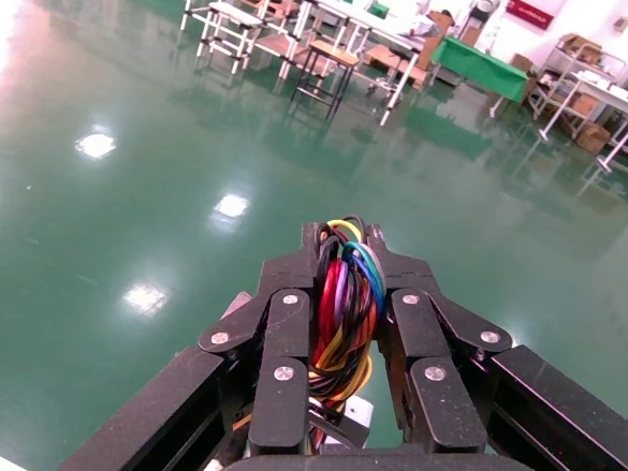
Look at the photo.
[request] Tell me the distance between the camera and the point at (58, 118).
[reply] 2.23 meters
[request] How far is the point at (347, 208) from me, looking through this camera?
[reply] 2.69 meters
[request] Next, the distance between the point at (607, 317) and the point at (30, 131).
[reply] 3.36 meters
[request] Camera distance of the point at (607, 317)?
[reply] 2.92 meters
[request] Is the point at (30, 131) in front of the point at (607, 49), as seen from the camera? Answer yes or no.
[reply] yes
